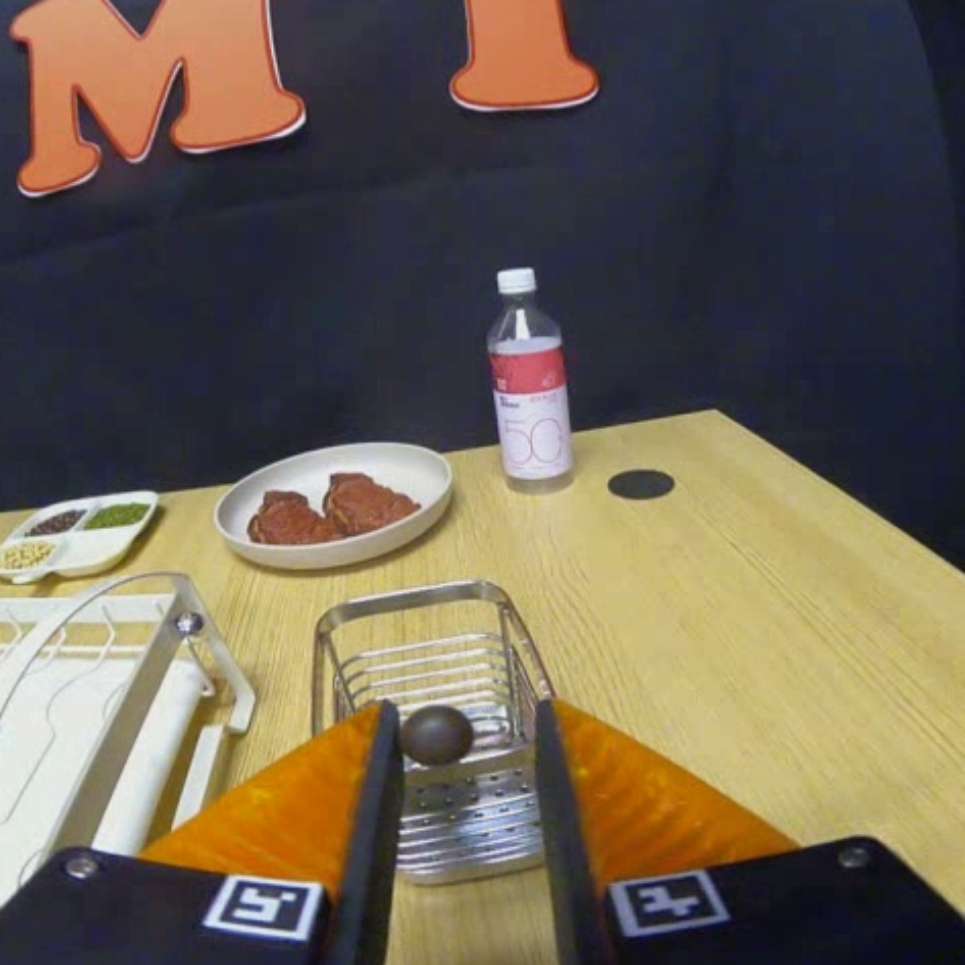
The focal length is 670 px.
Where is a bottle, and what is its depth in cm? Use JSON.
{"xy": [529, 368], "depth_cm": 48.7}
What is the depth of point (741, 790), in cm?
21.1
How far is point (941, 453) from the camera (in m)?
0.745
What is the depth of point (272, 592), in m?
0.411
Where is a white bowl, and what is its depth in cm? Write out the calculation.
Pixel: (402, 466)
Opposite edges: (218, 532), (451, 480)
Apparent size = √((451 − 218)² + (532 − 480)²) = 239 px
True size ≈ 18.9 cm
Depth = focal length × true size ÷ apparent size = 670 × 18.9 ÷ 239 = 53.0 cm
